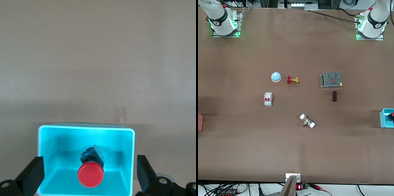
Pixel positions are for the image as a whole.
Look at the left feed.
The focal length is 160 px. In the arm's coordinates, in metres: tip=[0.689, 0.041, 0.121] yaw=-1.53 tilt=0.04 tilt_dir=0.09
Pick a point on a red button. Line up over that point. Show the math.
Red button: pixel (90, 174)
Where the gripper would land: (96, 128)
Offset right in the picture ≈ -0.007 m
Offset up in the picture ≈ -0.052 m
Picture right, in the arm's axes = (cos(yaw), sin(yaw)) = (cos(-1.53), sin(-1.53)) = (0.041, -0.999)
Picture up, in the arm's axes = (-sin(yaw), cos(yaw)) = (0.999, 0.041)
Move = offset right × picture right + offset up × picture up = -0.007 × (0.041, -0.999) + (-0.052) × (0.999, 0.041) = (-0.052, 0.005) m
Goal = tip + move = (0.689, 0.041) + (-0.052, 0.005) = (0.637, 0.046) m
Length of the move = √((-0.052)² + 0.005²) = 0.052 m
Lined up already (within 0.02 m)? 0.052 ≥ 0.02, so no
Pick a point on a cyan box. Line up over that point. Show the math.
Cyan box: pixel (50, 150)
Where the gripper would land: (96, 128)
Offset right in the picture ≈ -0.082 m
Offset up in the picture ≈ -0.034 m
Picture right, in the arm's axes = (cos(yaw), sin(yaw)) = (cos(-1.53), sin(-1.53)) = (0.041, -0.999)
Picture up, in the arm's axes = (-sin(yaw), cos(yaw)) = (0.999, 0.041)
Move = offset right × picture right + offset up × picture up = -0.082 × (0.041, -0.999) + (-0.034) × (0.999, 0.041) = (-0.037, 0.081) m
Goal = tip + move = (0.689, 0.041) + (-0.037, 0.081) = (0.652, 0.122) m
Length of the move = √((-0.037)² + 0.081²) = 0.089 m
Lined up already (within 0.02 m)? 0.089 ≥ 0.02, so no
